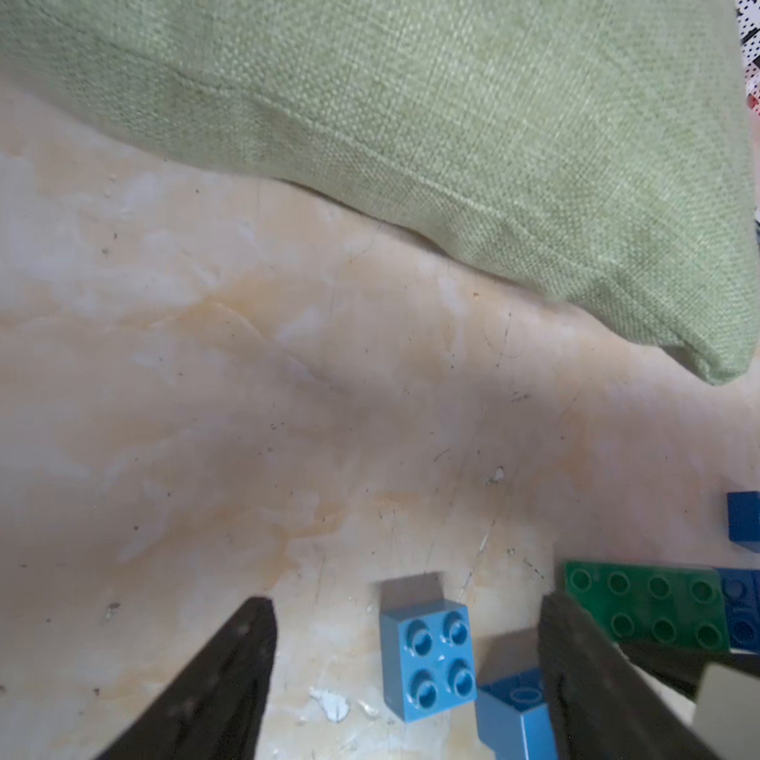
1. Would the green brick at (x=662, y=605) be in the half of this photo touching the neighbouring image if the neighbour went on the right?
yes
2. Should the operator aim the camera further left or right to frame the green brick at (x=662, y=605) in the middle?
right
